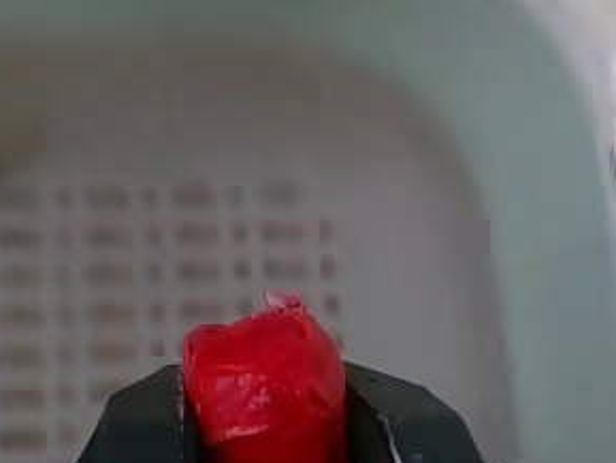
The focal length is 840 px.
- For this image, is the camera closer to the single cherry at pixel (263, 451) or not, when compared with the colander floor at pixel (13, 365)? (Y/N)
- Y
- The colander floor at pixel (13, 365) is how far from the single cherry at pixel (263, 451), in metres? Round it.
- Roughly 0.09 m.
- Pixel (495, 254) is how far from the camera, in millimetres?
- Maybe 147 mm.
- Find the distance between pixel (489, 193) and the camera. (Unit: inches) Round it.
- Around 6 in.
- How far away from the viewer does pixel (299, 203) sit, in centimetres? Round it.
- 17 cm.
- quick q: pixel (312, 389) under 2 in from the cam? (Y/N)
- N
